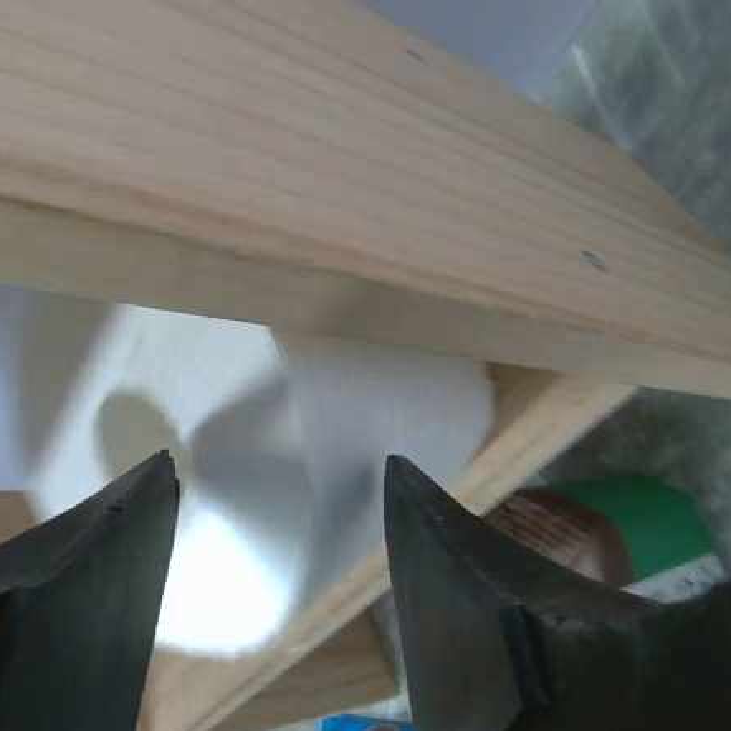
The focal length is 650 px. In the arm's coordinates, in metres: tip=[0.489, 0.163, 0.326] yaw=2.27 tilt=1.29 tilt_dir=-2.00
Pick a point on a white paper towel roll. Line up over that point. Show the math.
White paper towel roll: pixel (278, 425)
Going straight down, the gripper lands at: (277, 474)
Error right in the picture ≈ 0.019 m
Error up in the picture ≈ 0.009 m
Picture right, in the arm's axes = (cos(yaw), sin(yaw)) = (cos(2.27), sin(2.27)) = (-0.644, 0.765)
Picture up, in the arm's axes = (-sin(yaw), cos(yaw)) = (-0.765, -0.644)
Move = error right * picture right + error up * picture up = 0.019 * (-0.644, 0.765) + 0.009 * (-0.765, -0.644) = (-0.019, 0.009) m
Goal = tip + move = (0.489, 0.163) + (-0.019, 0.009) = (0.470, 0.172) m
Distance to move = sqrt((-0.019)^2 + 0.009^2) = 0.021 m
Lined up already (within 0.02 m)? 0.021 >= 0.02, so no
